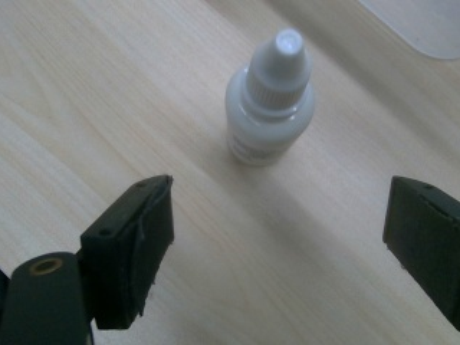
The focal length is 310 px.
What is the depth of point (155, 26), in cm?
15.8
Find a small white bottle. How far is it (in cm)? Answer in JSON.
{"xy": [269, 91], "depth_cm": 8.2}
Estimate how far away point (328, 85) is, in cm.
15.8
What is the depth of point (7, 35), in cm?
15.4
